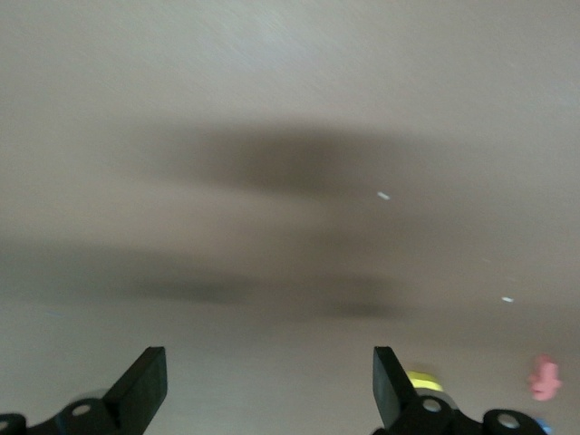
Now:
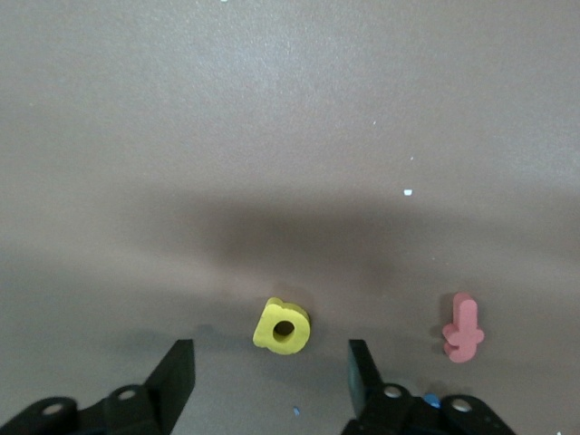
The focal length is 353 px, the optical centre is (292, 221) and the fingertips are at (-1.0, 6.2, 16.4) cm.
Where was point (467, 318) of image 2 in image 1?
[549, 374]
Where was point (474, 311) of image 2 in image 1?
[555, 370]
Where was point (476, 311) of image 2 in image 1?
[556, 369]
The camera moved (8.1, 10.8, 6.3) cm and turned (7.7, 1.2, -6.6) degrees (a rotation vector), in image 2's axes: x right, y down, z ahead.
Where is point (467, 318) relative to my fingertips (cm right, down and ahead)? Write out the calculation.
Match in image 1: (549, 374)
Lens distortion: small
Corrected for the turn = (549, 374) rotated by (-7.7, -1.2, 6.6) degrees = (534, 462)
Disparity in y = 462 − 318 = 144 px
Pixels from centre = 462 − 221 = 241 px
Depth = (focal length × move down − pixels from centre × move ahead) ÷ disparity = (353 × 10.8 − 241 × 6.3) ÷ 144 = (3812.4 − 1518.3) ÷ 144 = 2294.1 ÷ 144 = 15.9 cm
Right of the camera = (x − centre x) × depth ÷ focal length = (467 − 292) × 15.9 ÷ 353 = 7.9 cm
Down from the camera = (y − centre y) × depth ÷ focal length = (318 − 221) × 15.9 ÷ 353 = 4.4 cm
From the fingertips = (right, down, depth) − fingertips = (7.9, 4.4, 15.9) − (-1.0, 6.2, 16.4) = (8.9, -1.8, -0.5) cm
Would the fingertips close on that exact spot? no
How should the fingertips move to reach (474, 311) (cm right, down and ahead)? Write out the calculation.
Match in image 1: (555, 370)
Lens distortion: small
Corrected for the turn = (555, 370) rotated by (-7.7, -1.2, 6.6) degrees = (540, 458)
Disparity in y = 458 − 311 = 147 px
Pixels from centre = 458 − 221 = 237 px
Depth = (focal length × move down − pixels from centre × move ahead) ÷ disparity = (353 × 10.8 − 237 × 6.3) ÷ 147 = (3812.4 − 1493.1) ÷ 147 = 2319.3 ÷ 147 = 15.8 cm
Right of the camera = (x − centre x) × depth ÷ focal length = (474 − 292) × 15.8 ÷ 353 = 8.1 cm
Down from the camera = (y − centre y) × depth ÷ focal length = (311 − 221) × 15.8 ÷ 353 = 4.0 cm
From the fingertips = (right, down, depth) − fingertips = (8.1, 4.0, 15.8) − (-1.0, 6.2, 16.4) = (9.1, -2.2, -0.6) cm
Would the fingertips close on that exact spot? no
